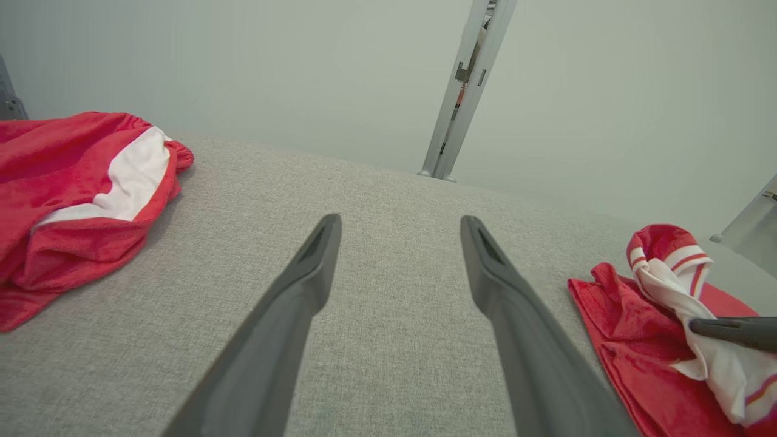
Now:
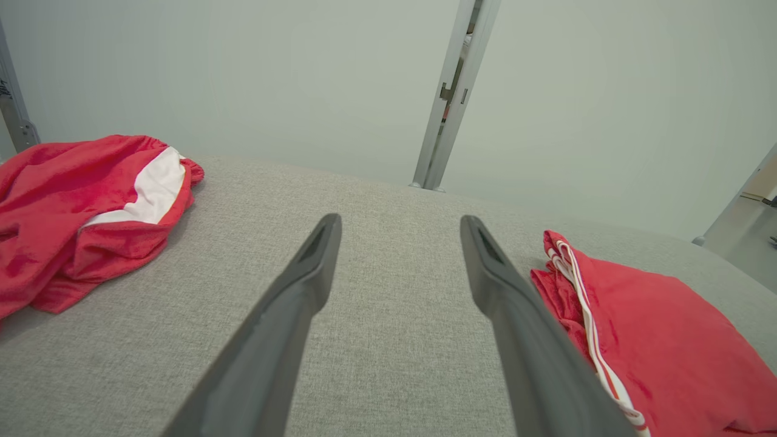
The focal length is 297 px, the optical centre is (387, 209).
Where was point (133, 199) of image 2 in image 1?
[107, 189]
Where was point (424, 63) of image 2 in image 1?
[440, 39]
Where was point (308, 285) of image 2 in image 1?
on the gripper
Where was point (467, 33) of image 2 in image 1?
[488, 8]
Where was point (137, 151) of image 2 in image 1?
[115, 131]
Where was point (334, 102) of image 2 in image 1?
[340, 80]
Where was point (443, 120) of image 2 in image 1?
[457, 104]
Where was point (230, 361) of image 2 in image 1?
on the gripper
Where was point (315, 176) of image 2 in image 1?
[319, 163]
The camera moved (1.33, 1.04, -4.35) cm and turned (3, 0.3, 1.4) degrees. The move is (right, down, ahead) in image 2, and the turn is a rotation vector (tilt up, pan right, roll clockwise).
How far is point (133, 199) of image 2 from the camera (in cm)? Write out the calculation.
Same point in image 1: (107, 189)
Lens distortion: too large to triangulate
Depth by eye ≈ 26.4 cm
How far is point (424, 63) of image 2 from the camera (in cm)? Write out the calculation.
Same point in image 1: (440, 39)
Lens distortion: small
With the camera's turn undone = (440, 39) rotated by (-3, -0.3, -1.4) degrees = (433, 58)
Shift in x = 433 − 424 = 9 px, too small to triangulate
Depth by eye ≈ 66.2 cm
